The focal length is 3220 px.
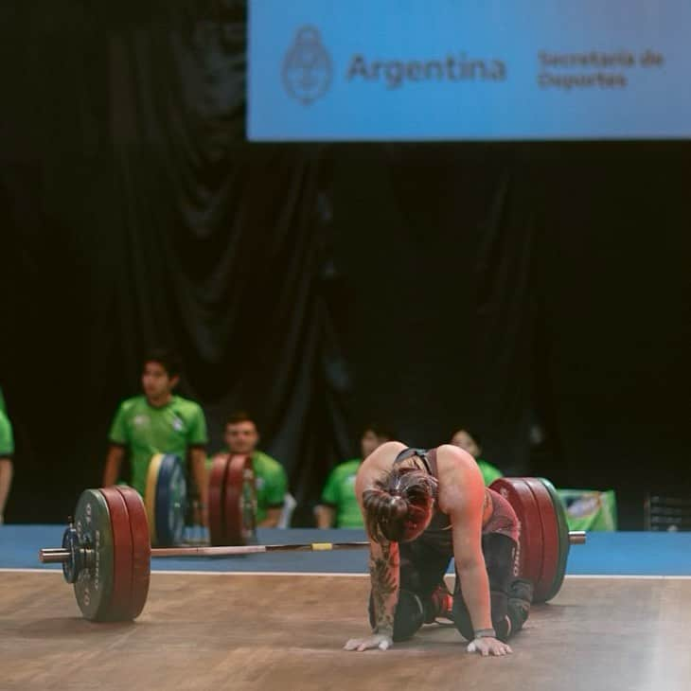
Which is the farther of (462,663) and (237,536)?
(237,536)

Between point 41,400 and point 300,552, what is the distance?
3772 mm

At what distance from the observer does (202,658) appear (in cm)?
1033

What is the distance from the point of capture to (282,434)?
1912 centimetres

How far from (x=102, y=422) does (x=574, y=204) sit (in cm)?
321

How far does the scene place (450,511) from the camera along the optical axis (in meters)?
10.1

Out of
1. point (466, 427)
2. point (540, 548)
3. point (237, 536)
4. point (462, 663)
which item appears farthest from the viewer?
point (466, 427)

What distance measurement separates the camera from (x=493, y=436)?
18.7 meters

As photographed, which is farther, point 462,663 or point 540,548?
point 540,548

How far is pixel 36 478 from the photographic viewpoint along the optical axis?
19.7m

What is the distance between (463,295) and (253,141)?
152 cm

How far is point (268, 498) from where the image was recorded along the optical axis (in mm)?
17875

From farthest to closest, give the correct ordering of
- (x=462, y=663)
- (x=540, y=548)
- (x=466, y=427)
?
(x=466, y=427) → (x=540, y=548) → (x=462, y=663)

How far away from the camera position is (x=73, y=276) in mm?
19516

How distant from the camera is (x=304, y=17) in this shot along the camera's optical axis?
59.9 feet

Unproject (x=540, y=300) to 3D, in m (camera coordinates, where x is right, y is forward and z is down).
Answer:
(1.14, 18.72, -0.26)

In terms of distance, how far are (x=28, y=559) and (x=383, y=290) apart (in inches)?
169

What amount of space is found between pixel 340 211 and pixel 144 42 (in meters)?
1.55

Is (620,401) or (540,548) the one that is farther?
(620,401)

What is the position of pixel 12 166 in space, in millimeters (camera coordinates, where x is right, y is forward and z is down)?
(-2016, 19500, -1087)

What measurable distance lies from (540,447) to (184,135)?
283 cm

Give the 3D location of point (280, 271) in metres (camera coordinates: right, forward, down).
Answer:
(-0.39, 19.17, -0.44)

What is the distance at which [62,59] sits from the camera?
19328mm
